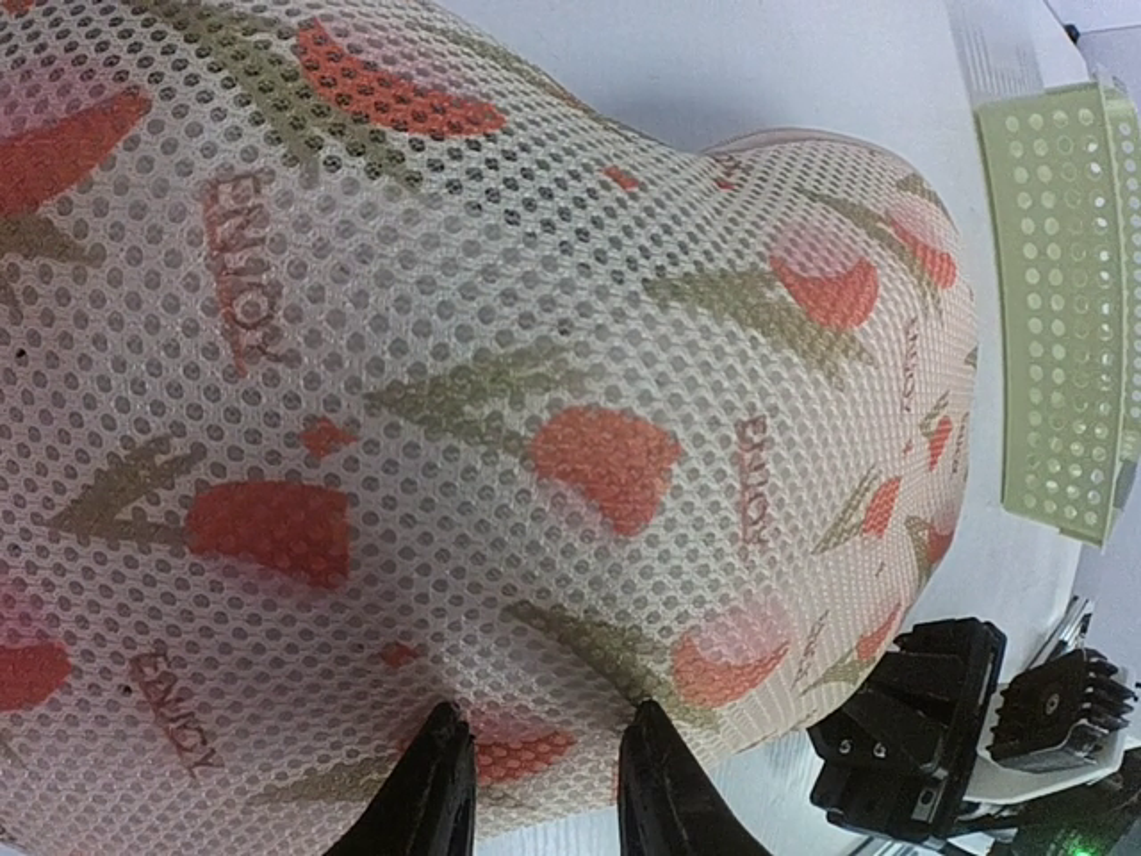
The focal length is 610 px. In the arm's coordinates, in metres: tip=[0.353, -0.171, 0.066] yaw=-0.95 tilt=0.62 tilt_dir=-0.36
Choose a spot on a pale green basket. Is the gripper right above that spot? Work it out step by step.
Pale green basket: pixel (1083, 378)
Spot straight below the gripper: (549, 732)
Gap right in the image ≈ 0.352 m
Gap up in the image ≈ 0.056 m
Image right, in the arm's axes = (cos(yaw), sin(yaw)) = (cos(-0.95), sin(-0.95)) = (0.582, -0.813)
Image up, in the arm's axes = (-sin(yaw), cos(yaw)) = (0.813, 0.582)
Move = gap right · image right + gap up · image up = 0.352 · (0.582, -0.813) + 0.056 · (0.813, 0.582) = (0.250, -0.254) m
Goal = tip + move = (0.353, -0.171) + (0.250, -0.254) = (0.603, -0.425) m
Distance to move = √(0.250² + (-0.254)²) = 0.356 m
Lined up (within 0.02 m)? 0.356 ≥ 0.02, so no
